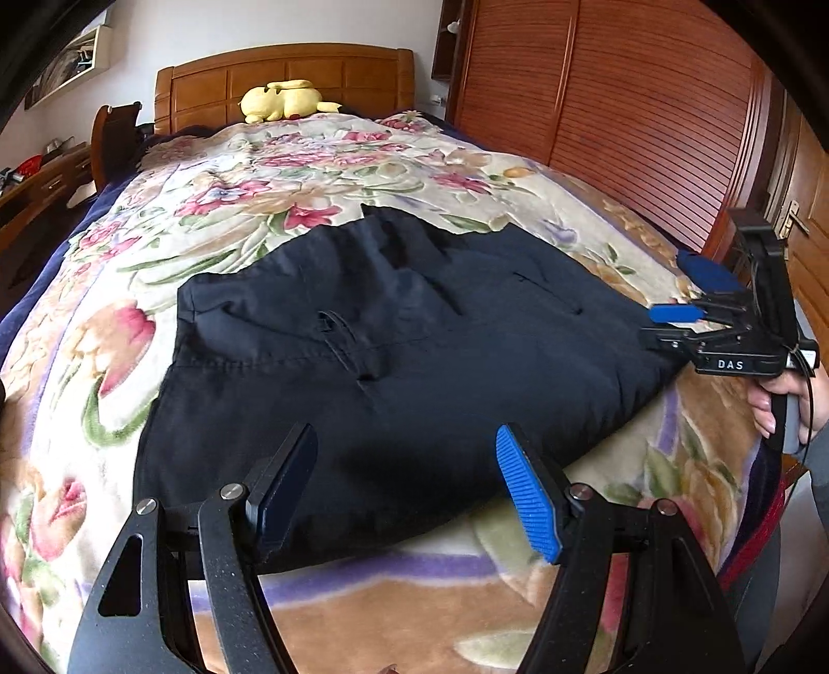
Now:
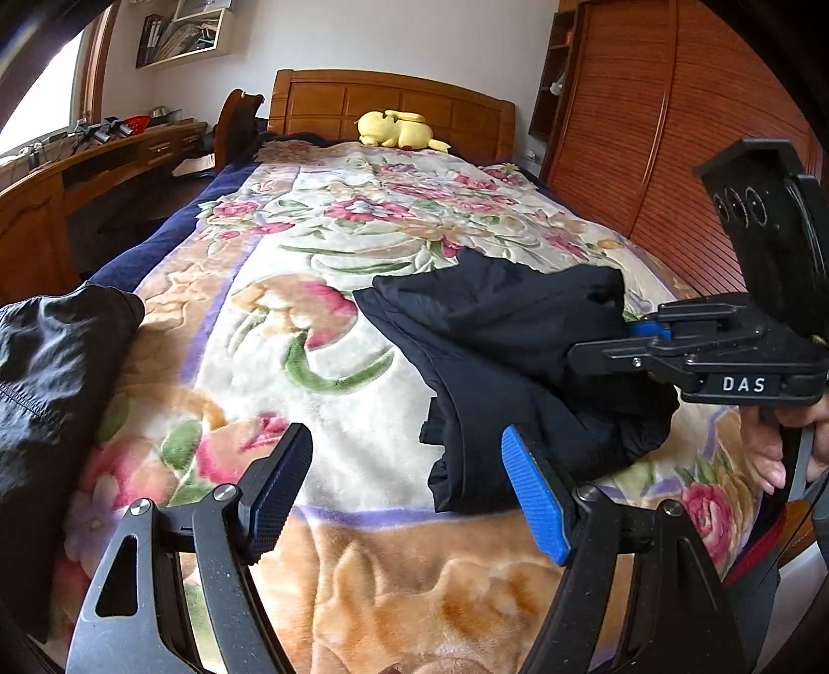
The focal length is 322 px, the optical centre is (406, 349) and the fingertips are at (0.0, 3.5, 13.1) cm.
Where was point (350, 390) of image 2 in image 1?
[127, 440]
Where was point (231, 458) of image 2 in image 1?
[44, 531]
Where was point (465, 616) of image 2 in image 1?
out of view
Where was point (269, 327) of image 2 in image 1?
[80, 376]
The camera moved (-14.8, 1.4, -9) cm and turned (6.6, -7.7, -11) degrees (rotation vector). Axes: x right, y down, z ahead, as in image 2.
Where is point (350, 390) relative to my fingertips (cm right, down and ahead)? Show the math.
Same point in image 1: (127, 440)
Lens distortion: too large to triangulate
Depth ≈ 27.0 cm
Right of the camera = (x - centre x) * depth / focal length = (350 - 406) * 27.0 / 322 = -4.7 cm
Down from the camera = (y - centre y) * depth / focal length = (390 - 349) * 27.0 / 322 = 3.4 cm
From the fingertips = (right, down, depth) - fingertips = (-4.7, 3.4, 27.0) - (0.0, 3.5, 13.1) = (-4.7, -0.1, 13.9) cm
Is that point where the fingertips would close? no
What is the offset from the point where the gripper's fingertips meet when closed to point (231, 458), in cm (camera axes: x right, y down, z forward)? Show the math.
Same point in image 1: (44, 531)
Lens distortion: too large to triangulate
Depth ≈ 19.2 cm
Right of the camera ≈ -12.3 cm
Down from the camera ≈ 7.6 cm
From the fingertips = (right, down, depth) - fingertips = (-12.3, 7.6, 19.2) - (0.0, 3.5, 13.1) = (-12.3, 4.1, 6.1) cm
Is that point where the fingertips would close? no
